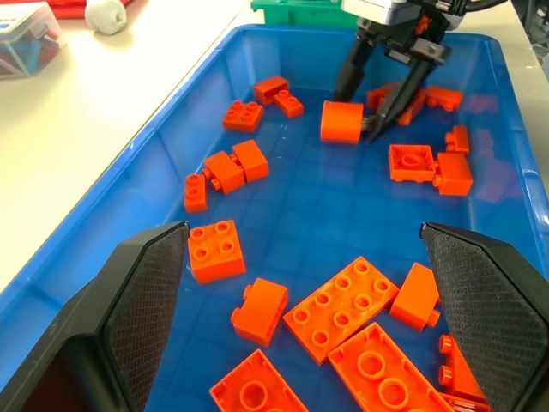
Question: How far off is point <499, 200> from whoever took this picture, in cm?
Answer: 18.9 centimeters

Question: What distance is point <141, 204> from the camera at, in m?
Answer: 0.216 meters

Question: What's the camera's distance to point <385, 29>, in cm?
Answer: 24.8 centimeters

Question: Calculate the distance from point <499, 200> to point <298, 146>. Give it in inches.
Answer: 6.0 inches

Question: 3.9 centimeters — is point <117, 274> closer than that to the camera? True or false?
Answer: false

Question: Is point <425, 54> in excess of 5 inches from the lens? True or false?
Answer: true

